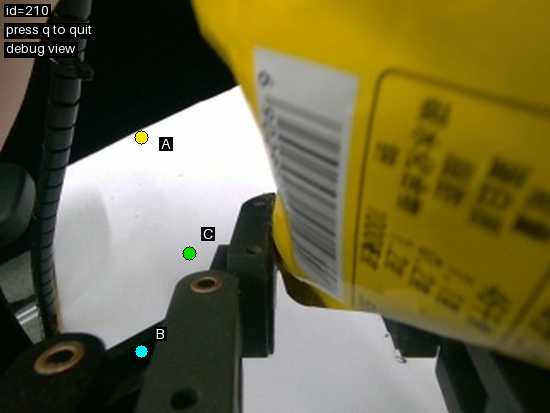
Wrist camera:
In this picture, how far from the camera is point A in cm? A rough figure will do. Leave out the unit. 40
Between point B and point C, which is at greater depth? point C
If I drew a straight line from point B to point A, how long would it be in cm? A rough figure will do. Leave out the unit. 36
